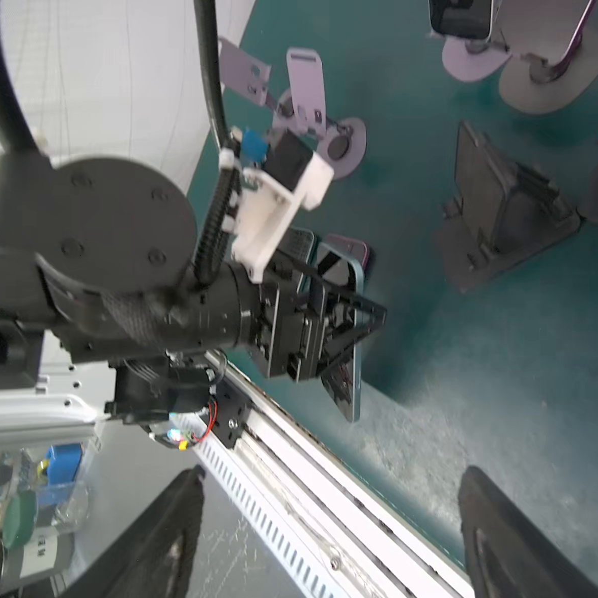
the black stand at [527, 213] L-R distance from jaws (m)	right by 0.18
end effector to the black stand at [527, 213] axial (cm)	24
